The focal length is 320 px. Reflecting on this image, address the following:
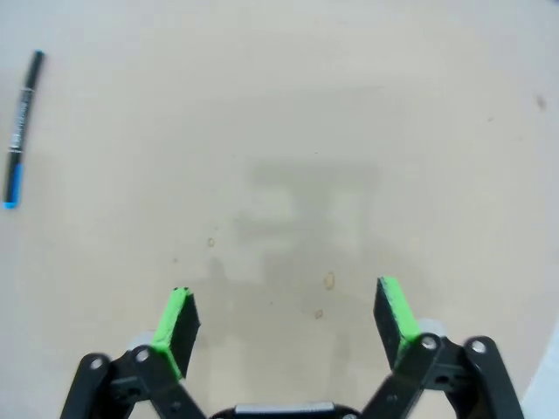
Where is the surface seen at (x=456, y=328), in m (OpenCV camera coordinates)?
(0.126, 0.080, 0.193)

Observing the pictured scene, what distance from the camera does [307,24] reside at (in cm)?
18.7

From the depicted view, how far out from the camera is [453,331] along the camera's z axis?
0.194m

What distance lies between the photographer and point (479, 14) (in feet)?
0.603

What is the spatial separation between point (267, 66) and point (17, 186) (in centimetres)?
21.7

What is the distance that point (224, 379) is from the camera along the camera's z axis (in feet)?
0.646

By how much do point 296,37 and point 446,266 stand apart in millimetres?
183

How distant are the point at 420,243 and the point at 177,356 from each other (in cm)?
16.0

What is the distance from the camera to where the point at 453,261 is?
0.192 m

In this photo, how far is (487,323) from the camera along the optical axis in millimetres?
193

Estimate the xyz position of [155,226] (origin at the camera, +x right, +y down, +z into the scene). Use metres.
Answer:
(-0.080, 0.006, 0.194)

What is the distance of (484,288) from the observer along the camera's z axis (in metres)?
0.192

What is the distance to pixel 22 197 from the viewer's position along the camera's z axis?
19.4 cm

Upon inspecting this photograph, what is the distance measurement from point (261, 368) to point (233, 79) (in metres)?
0.191

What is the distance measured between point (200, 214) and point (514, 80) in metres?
0.259

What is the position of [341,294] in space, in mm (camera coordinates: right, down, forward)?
(39, 49, 193)

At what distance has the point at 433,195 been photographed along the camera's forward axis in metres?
0.190

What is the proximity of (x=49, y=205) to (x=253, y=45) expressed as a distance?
0.188 meters
